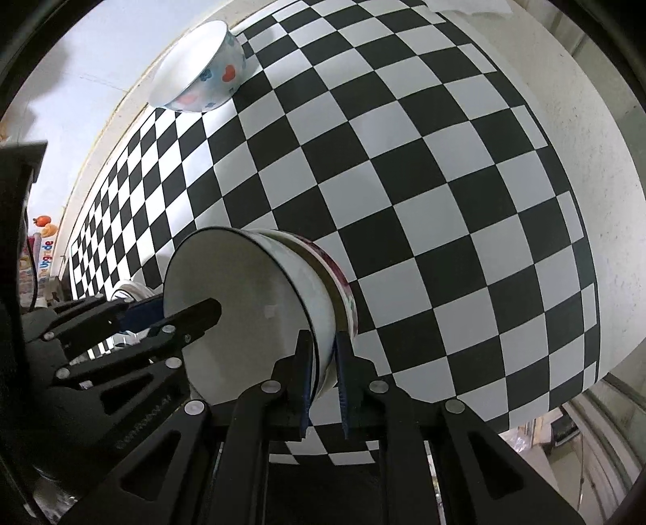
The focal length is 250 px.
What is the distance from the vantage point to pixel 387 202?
16.5cm

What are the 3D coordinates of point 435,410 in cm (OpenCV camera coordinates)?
(3.5, 4.2, 6.3)

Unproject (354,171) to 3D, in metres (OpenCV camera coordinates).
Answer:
(0.024, -0.075, 0.170)

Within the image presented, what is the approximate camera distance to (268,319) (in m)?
0.149

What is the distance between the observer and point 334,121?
0.170m

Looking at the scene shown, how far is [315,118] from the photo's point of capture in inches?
6.90

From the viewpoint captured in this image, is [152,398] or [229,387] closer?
[152,398]

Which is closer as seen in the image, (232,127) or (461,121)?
(461,121)

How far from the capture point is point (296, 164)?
0.185 meters

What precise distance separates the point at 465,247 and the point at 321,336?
11.9 cm

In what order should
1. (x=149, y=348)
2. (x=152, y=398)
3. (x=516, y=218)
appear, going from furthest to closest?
1. (x=516, y=218)
2. (x=149, y=348)
3. (x=152, y=398)

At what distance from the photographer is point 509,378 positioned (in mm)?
142

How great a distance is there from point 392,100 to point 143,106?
0.388 meters

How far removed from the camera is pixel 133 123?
273 millimetres

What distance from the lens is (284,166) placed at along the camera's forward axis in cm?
18.8

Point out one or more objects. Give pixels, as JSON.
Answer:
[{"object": "dark red band", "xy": [343, 282]}, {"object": "white napkin", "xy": [464, 5]}]

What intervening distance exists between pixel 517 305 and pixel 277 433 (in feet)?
0.568

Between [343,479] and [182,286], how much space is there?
242mm
